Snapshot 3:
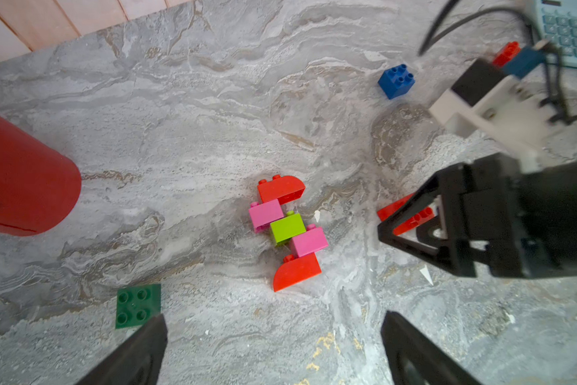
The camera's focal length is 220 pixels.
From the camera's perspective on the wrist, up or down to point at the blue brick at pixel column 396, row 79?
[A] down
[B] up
B
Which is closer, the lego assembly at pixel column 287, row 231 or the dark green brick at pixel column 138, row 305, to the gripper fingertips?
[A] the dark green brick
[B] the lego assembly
B
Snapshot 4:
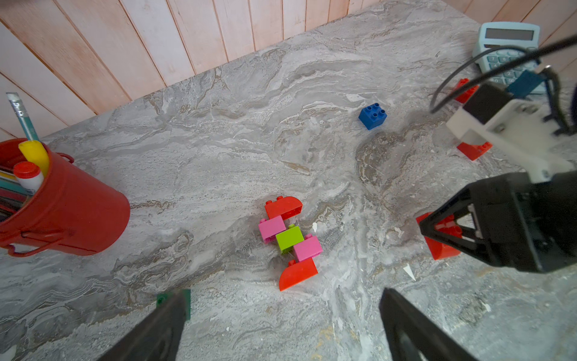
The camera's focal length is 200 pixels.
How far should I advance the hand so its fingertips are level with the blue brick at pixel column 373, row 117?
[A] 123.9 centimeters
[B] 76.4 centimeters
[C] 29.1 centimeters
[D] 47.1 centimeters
C
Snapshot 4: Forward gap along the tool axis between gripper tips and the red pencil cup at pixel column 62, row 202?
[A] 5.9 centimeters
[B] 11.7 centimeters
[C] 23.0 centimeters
B
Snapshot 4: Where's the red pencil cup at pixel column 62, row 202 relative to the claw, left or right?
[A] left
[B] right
A
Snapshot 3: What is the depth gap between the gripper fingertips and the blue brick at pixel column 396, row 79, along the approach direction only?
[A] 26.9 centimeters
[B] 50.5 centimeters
A
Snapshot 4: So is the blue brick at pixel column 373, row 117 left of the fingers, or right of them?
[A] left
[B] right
B
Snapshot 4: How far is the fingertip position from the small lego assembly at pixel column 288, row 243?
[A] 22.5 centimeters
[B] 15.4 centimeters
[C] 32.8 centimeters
B
